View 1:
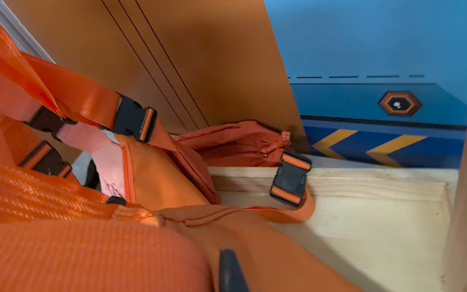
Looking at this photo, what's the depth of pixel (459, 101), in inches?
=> 14.2 inches.
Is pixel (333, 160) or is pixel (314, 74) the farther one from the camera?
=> Pixel (333, 160).
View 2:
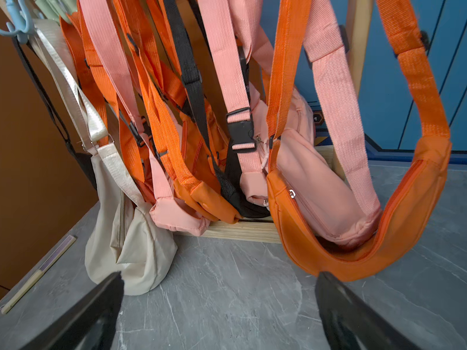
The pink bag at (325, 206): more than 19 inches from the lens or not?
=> No.
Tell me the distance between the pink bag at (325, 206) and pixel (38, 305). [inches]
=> 27.8 inches.
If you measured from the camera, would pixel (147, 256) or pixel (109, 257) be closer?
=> Pixel (147, 256).
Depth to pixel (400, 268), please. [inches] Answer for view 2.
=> 14.1 inches.
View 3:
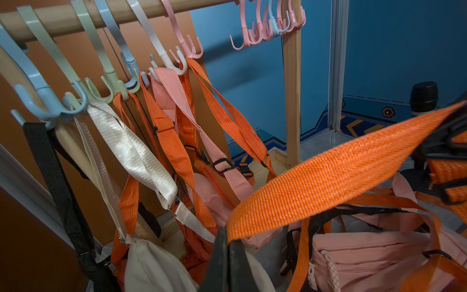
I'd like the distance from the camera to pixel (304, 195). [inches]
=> 3.4 inches.
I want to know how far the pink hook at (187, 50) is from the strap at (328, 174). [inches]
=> 12.5 inches.
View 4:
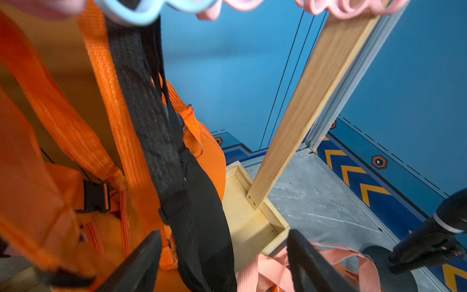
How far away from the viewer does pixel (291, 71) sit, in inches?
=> 19.1 inches.
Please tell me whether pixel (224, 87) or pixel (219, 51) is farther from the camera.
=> Pixel (224, 87).
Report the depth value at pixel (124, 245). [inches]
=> 10.7 inches.
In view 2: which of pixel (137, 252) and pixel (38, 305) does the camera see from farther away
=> Pixel (38, 305).
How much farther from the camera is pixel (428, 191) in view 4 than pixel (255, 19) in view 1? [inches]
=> 4.8 inches.
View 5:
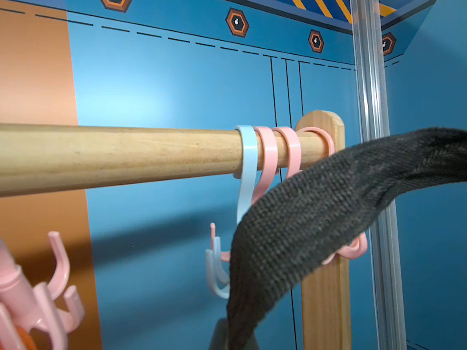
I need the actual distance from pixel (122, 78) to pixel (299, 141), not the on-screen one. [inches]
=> 10.5 inches.
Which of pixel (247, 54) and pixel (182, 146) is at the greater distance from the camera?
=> Pixel (247, 54).
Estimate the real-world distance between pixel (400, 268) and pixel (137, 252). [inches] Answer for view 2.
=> 18.6 inches.
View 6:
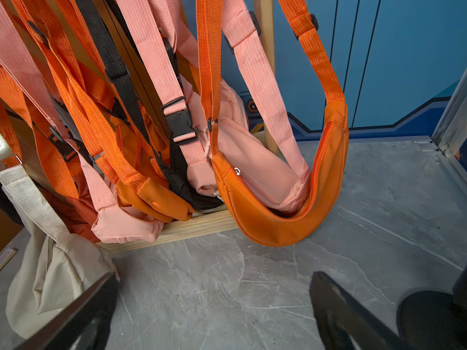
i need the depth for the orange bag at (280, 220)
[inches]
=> 12.6 inches.
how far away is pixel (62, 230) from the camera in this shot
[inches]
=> 11.7 inches.
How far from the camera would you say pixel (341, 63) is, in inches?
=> 18.9 inches.
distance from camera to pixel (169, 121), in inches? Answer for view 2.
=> 10.6 inches.
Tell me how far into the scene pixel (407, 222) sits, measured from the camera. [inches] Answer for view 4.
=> 21.7 inches.
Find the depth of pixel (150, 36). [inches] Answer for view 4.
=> 3.8 inches.
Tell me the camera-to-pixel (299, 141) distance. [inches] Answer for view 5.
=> 8.3 inches.
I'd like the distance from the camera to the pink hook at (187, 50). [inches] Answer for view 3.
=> 12.3 inches.
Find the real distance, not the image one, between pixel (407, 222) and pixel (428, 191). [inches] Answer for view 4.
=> 4.5 inches.
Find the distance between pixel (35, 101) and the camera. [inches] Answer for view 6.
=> 8.9 inches.
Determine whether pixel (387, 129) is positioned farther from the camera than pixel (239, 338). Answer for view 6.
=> Yes.
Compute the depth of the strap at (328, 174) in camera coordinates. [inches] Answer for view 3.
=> 3.4 inches.
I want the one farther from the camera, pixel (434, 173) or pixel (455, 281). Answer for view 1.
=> Pixel (434, 173).
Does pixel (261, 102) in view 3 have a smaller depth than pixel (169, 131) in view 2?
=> No.
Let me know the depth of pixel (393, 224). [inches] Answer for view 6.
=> 15.7 inches.
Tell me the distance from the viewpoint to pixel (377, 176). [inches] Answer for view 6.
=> 18.7 inches.
